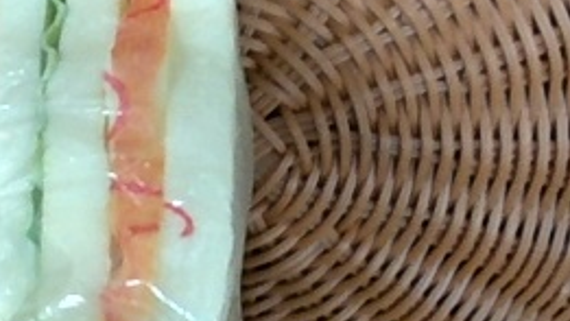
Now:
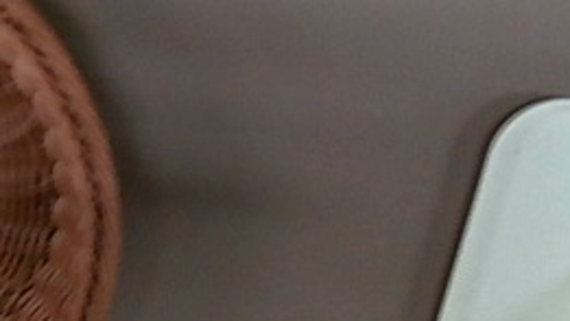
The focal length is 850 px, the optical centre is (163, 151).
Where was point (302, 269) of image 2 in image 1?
out of view
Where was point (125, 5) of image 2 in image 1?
out of view
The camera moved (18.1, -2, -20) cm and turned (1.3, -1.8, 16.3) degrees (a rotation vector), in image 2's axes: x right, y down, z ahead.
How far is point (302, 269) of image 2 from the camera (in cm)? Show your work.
Match in image 1: out of view, so can't triangulate
Depth by eye ≈ 44.4 cm
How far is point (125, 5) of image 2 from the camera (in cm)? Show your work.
Match in image 1: out of view, so can't triangulate
Depth by eye ≈ 40.5 cm
